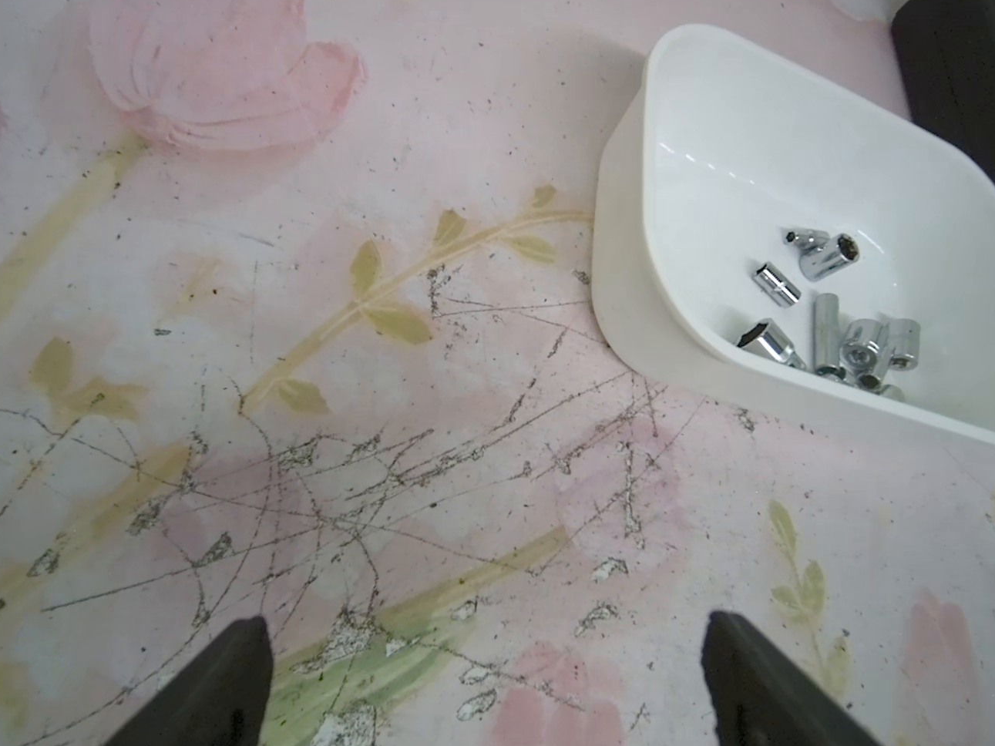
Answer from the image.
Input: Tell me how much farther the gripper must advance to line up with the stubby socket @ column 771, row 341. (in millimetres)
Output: 178
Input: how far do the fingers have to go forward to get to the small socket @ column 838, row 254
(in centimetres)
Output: 23.1
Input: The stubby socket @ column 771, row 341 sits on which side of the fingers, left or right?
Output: right
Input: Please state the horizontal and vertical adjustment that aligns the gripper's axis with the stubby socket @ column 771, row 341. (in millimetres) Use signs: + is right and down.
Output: (146, 27)
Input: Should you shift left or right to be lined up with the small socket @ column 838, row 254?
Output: right
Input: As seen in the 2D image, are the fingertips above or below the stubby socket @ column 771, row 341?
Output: below
